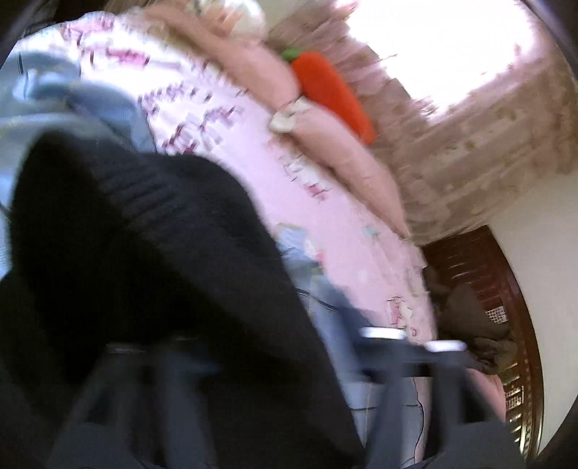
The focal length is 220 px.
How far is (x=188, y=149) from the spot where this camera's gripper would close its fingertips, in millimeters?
250

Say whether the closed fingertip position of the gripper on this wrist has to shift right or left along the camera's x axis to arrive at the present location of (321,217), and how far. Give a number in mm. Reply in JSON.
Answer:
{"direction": "right", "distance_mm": 72}

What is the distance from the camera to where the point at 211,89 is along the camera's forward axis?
1.329 ft

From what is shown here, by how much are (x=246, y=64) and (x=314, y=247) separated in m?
0.552

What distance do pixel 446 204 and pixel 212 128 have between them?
1280 millimetres

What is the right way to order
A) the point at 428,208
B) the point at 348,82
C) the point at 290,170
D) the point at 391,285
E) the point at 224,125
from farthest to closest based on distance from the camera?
the point at 428,208 > the point at 348,82 > the point at 391,285 > the point at 290,170 > the point at 224,125

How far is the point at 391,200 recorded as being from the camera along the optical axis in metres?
0.789

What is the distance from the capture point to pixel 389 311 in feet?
1.546

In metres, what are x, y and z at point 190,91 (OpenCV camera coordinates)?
(-0.186, -0.281, 0.341)

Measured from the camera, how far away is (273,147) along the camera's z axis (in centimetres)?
46.6

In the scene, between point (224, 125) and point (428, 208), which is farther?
point (428, 208)

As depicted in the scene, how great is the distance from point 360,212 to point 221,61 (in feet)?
2.039

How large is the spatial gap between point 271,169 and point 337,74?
0.641 metres

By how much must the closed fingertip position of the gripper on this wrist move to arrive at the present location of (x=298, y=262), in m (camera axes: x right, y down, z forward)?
(0.017, 0.001, 0.181)

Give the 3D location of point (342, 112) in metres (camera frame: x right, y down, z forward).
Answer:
(0.218, -0.475, 0.749)

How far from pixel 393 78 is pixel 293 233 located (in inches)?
34.90

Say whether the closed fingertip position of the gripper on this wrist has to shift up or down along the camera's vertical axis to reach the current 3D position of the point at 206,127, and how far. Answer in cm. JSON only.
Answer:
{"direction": "up", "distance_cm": 21.7}

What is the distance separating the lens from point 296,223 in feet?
1.249

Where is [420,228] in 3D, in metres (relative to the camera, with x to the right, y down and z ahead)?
(0.812, -0.041, 1.171)

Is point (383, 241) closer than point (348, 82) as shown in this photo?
Yes

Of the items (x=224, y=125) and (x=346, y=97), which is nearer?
(x=224, y=125)

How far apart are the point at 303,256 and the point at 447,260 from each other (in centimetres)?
134.4

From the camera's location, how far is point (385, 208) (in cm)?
76.8

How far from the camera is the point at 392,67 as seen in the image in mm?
667

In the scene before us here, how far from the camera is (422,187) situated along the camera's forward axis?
102.7 centimetres

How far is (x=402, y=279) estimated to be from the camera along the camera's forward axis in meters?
0.647

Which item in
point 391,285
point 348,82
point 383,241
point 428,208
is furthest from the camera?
point 428,208
